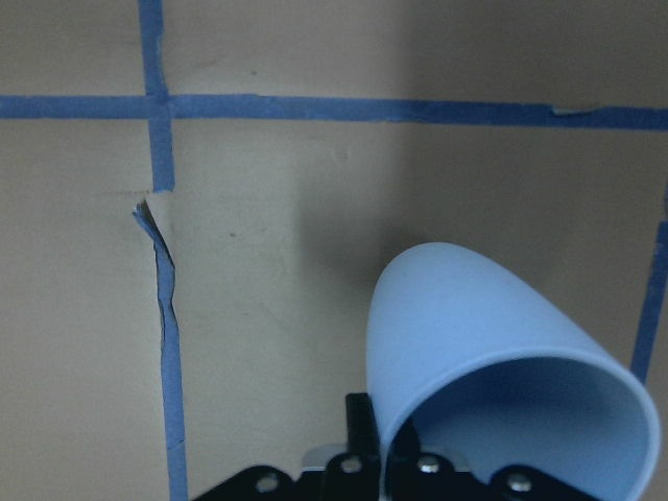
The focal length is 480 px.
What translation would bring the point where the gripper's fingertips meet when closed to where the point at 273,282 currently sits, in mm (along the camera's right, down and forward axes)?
(-43, -43, 77)

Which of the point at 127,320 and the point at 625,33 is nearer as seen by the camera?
the point at 625,33

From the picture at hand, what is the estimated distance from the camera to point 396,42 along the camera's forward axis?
0.687ft

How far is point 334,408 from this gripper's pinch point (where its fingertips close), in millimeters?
99

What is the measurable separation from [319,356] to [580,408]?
12.8cm

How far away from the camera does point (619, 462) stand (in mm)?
138

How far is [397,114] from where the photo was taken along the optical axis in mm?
217

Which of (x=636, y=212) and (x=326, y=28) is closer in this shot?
(x=326, y=28)

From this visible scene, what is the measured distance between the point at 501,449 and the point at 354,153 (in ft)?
0.442

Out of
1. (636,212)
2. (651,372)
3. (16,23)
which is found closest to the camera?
(16,23)

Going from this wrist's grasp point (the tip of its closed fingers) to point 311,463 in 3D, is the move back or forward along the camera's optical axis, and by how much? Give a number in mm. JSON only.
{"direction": "back", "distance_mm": 40}

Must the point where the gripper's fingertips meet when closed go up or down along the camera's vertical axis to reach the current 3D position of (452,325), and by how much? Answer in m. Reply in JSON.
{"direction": "up", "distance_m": 0.037}

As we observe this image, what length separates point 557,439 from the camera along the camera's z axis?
6.10 inches

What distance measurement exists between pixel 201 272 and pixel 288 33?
116 mm

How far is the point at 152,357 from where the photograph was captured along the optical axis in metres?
0.246

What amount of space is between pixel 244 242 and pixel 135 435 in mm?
123

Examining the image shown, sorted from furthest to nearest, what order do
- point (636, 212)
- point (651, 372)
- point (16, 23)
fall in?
1. point (651, 372)
2. point (636, 212)
3. point (16, 23)

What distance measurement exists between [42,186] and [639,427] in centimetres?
25.1

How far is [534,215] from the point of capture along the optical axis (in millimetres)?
230

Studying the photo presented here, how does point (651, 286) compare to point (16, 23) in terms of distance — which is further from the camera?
point (651, 286)

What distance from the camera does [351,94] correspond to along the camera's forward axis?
215 millimetres

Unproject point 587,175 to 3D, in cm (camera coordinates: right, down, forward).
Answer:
(11.7, -3.6, 22.5)

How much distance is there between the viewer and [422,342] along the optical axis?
0.455ft

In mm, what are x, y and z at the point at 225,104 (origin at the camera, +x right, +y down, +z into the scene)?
(-49, -66, 215)

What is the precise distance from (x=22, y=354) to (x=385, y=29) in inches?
9.29

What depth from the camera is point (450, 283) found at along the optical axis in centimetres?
16.3

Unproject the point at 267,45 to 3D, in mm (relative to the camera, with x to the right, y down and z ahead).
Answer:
(-30, -90, 209)
